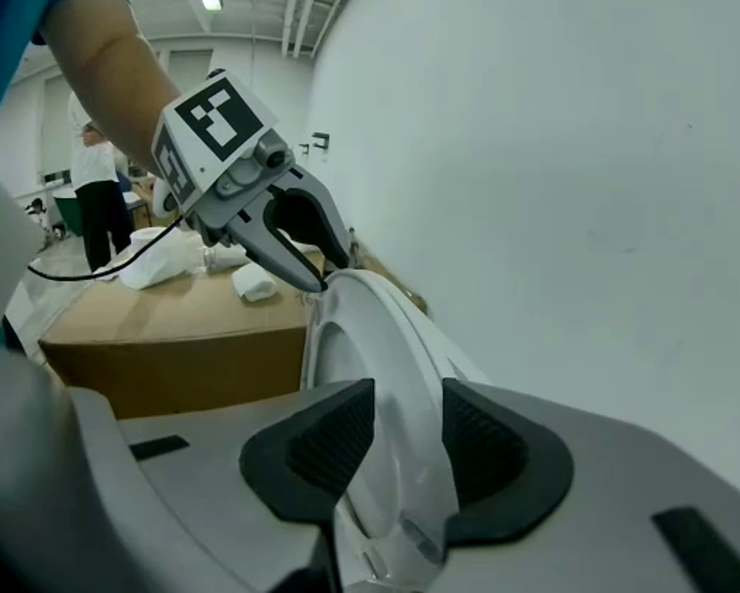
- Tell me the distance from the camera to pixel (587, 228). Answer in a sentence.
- It's roughly 16.7 centimetres from the lens.
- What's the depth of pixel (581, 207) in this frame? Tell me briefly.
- Maybe 16.8 centimetres.
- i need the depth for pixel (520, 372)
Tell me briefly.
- Depth: 27.3 centimetres.
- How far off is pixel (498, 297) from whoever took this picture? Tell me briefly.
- Estimated at 30.3 centimetres.
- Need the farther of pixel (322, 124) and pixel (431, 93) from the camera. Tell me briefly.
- Looks like pixel (322, 124).
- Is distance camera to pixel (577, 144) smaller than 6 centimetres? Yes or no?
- No.
